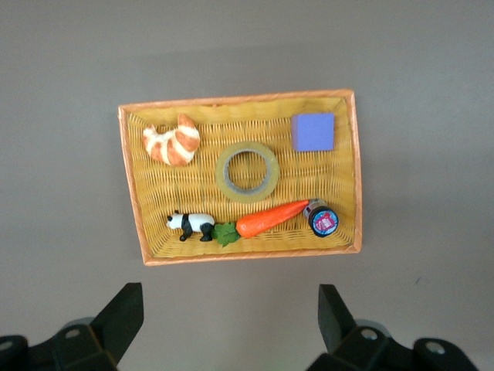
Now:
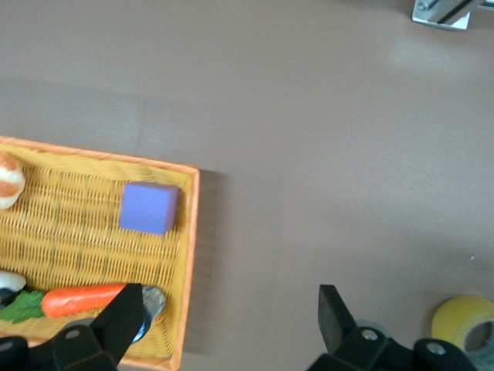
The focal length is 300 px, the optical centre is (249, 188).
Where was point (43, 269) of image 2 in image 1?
[222, 207]
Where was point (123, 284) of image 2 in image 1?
[292, 202]
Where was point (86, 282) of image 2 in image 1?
[260, 209]
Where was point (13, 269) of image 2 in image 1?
[199, 211]
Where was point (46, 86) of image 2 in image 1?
[193, 55]
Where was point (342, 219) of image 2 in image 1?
[455, 113]
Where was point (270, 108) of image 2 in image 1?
[384, 32]
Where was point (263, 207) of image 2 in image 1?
[391, 117]
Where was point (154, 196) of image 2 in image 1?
[322, 120]
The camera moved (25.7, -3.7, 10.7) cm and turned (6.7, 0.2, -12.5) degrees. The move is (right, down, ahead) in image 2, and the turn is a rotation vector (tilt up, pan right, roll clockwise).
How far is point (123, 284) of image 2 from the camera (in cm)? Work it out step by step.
Match in image 1: (292, 202)
Lens distortion: small
With the camera's turn undone = (292, 202) rotated by (-6.7, -0.2, 12.5) degrees = (284, 246)
Shift in x = 284 − 123 = 161 px
Pixels from centre = 284 − 249 = 35 px
Depth = (focal length × move right − pixels from centre × move ahead) ÷ shift = (300 × 25.7 − 35 × 10.7) ÷ 161 = (7710 − 374.5) ÷ 161 = 7335.5 ÷ 161 = 45.6 cm
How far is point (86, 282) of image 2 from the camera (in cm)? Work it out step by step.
Match in image 1: (260, 209)
Lens distortion: small
With the camera's turn undone = (260, 209) rotated by (-6.7, -0.2, 12.5) degrees = (250, 246)
Shift in x = 250 − 86 = 164 px
Pixels from centre = 250 − 249 = 1 px
Depth = (focal length × move right − pixels from centre × move ahead) ÷ shift = (300 × 25.7 − 1 × 10.7) ÷ 164 = (7710 − 10.7) ÷ 164 = 7699.3 ÷ 164 = 46.9 cm
